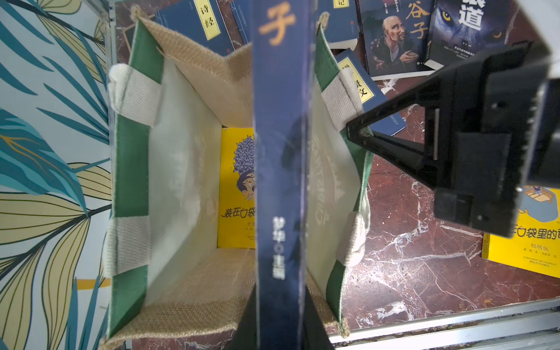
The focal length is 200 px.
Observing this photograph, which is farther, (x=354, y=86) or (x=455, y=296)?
(x=455, y=296)

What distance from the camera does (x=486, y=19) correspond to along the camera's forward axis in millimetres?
387

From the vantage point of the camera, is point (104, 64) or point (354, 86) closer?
point (354, 86)

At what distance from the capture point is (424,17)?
39.3 centimetres

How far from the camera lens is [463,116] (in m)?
0.092

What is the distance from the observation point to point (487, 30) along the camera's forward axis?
1.260ft

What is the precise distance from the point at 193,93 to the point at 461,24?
1.683 ft

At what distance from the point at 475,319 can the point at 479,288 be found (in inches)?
1.95

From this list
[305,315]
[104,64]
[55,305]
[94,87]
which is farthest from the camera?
[104,64]

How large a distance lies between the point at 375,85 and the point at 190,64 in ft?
1.108

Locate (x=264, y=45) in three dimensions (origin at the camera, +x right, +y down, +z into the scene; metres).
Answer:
(-0.003, -0.026, 0.043)

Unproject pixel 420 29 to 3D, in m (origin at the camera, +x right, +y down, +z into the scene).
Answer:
(0.281, -0.270, 0.390)

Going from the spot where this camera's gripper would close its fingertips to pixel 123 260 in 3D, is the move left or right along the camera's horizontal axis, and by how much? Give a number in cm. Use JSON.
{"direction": "left", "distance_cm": 11.7}

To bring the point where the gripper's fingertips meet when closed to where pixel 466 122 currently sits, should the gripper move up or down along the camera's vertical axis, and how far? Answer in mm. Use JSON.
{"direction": "up", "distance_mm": 73}

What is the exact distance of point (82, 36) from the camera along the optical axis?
16.90 inches

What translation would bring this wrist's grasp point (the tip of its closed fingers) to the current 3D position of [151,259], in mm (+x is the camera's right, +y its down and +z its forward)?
(-114, 21, 79)

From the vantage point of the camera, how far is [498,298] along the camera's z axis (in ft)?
1.124

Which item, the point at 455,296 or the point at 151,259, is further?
the point at 455,296

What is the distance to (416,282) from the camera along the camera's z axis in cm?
35.1

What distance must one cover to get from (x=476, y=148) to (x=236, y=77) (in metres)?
0.198

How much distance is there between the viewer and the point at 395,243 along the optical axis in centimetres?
36.0

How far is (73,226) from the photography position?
352mm

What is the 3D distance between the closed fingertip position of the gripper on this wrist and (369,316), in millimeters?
352

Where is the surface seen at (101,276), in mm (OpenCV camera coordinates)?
(-356, 190, 390)

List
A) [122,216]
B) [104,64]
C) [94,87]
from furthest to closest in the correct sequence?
[104,64] → [94,87] → [122,216]

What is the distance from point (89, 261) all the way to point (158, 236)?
0.325 m

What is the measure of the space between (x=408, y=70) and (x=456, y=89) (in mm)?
369
